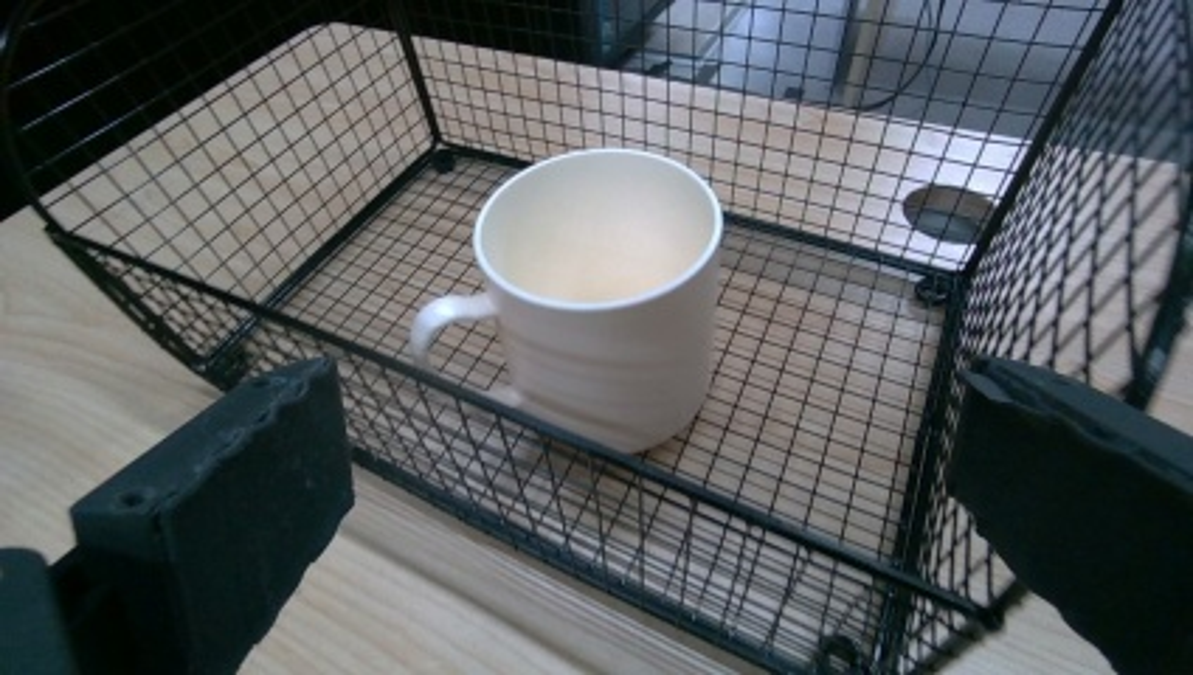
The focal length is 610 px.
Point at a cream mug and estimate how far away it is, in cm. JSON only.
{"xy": [597, 226], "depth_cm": 25.0}
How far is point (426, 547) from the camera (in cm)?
23.9
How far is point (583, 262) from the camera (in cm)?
26.0
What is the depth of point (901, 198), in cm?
34.3
